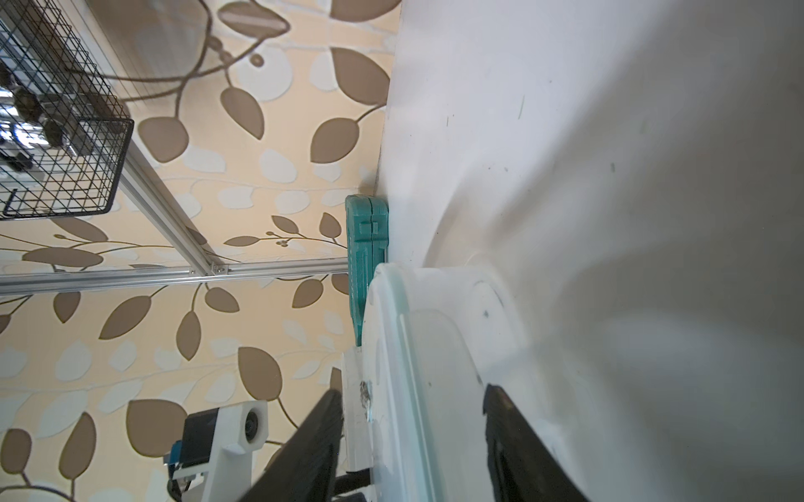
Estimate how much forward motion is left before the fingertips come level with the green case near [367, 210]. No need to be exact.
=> 34 centimetres
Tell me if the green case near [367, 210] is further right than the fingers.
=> no
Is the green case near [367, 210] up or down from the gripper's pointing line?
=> down
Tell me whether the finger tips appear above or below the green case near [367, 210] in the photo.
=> below
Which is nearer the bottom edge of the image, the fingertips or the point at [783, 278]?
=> the fingertips
